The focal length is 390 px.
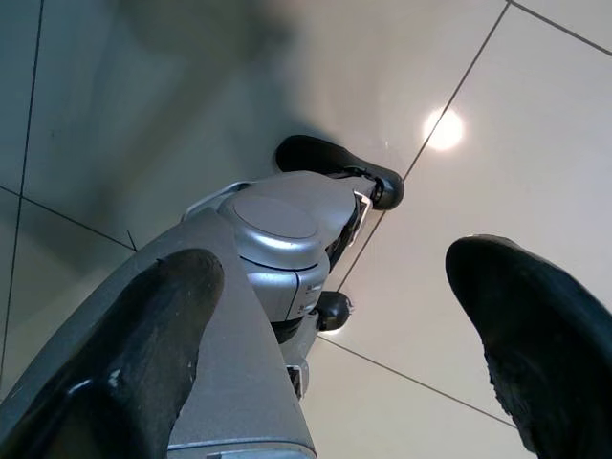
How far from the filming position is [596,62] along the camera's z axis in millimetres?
480

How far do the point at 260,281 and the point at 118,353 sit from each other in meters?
0.174

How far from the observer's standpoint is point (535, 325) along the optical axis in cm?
7.0

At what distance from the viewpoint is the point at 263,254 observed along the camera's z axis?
0.235 meters

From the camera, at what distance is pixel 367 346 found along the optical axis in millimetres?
683

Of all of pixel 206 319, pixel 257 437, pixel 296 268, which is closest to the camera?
pixel 206 319

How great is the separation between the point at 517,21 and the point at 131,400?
58.3 centimetres

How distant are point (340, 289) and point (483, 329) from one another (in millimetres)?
569

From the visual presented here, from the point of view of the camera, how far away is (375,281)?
0.633 m

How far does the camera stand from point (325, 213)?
0.301 meters

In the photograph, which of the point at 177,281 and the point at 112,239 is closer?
the point at 177,281

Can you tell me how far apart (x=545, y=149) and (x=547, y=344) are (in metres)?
0.550

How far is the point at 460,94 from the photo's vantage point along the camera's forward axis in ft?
1.699

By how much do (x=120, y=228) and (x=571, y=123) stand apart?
0.719m

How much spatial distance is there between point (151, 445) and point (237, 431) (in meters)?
0.061

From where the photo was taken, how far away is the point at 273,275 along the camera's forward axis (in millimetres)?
238

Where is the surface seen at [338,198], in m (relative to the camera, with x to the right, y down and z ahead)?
(0.029, -0.021, 0.332)

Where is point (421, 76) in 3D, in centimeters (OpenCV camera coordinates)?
(15.3, -19.1, 50.2)

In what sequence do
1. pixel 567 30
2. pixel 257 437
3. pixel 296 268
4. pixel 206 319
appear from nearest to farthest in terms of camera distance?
1. pixel 206 319
2. pixel 257 437
3. pixel 296 268
4. pixel 567 30

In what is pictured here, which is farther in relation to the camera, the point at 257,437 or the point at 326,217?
the point at 326,217

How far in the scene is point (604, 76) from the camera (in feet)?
1.583

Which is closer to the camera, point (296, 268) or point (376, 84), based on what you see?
point (296, 268)

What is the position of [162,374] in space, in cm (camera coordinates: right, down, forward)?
(-2.6, 2.8, 7.0)
